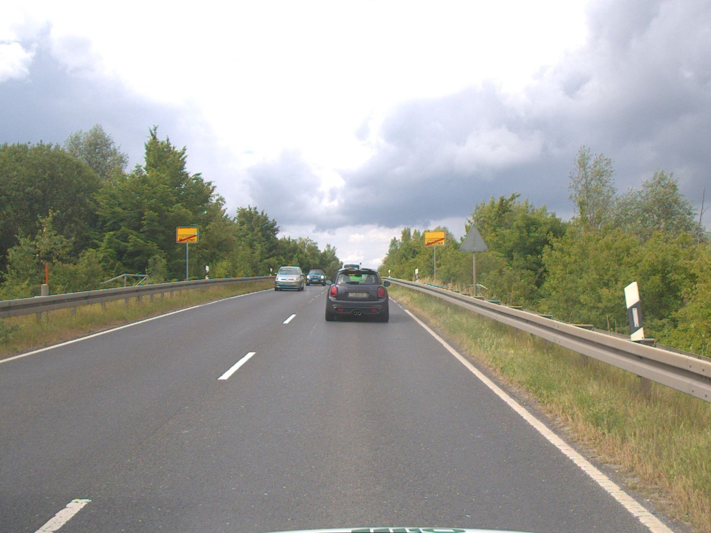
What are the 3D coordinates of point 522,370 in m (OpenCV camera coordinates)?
(2.30, 1.36, 9.82)

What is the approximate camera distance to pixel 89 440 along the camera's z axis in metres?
6.34

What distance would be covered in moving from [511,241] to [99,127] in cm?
3384

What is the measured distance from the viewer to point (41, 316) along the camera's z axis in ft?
50.5

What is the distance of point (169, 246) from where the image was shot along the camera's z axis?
1517 inches

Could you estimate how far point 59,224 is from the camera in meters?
37.9

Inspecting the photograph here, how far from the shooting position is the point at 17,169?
36542 millimetres

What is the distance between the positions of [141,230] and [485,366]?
3287cm

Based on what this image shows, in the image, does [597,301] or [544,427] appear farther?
[597,301]

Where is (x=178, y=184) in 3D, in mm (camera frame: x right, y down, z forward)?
(-9748, -4294, 39756)

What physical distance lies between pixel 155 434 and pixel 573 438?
3.75 metres

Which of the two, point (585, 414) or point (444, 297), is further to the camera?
point (444, 297)

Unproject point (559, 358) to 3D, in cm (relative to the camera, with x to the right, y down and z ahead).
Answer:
(295, 127, 1034)

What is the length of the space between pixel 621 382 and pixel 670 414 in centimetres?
153

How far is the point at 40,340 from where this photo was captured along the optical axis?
43.6ft

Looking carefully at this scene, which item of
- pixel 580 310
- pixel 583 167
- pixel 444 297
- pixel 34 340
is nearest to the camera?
pixel 34 340

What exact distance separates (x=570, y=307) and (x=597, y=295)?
3880 millimetres

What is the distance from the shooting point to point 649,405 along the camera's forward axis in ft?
22.2

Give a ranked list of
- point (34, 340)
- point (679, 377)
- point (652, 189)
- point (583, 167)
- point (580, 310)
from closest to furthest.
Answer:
point (679, 377) → point (34, 340) → point (580, 310) → point (652, 189) → point (583, 167)

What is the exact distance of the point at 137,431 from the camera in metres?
6.54

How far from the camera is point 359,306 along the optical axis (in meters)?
18.7

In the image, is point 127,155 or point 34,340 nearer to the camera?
point 34,340

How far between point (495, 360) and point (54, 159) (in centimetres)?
3595
